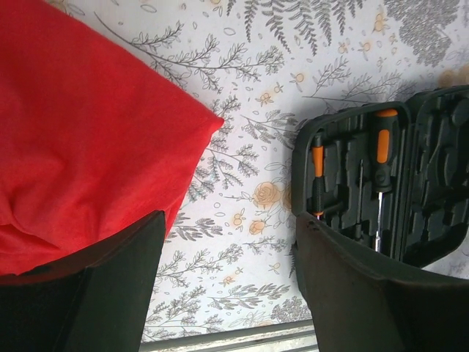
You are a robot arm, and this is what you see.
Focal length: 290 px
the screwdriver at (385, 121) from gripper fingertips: 23.3 centimeters
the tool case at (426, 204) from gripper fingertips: 37.5 centimeters
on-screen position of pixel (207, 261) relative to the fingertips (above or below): below
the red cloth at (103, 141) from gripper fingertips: 11.6 centimeters
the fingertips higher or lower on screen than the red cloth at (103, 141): lower
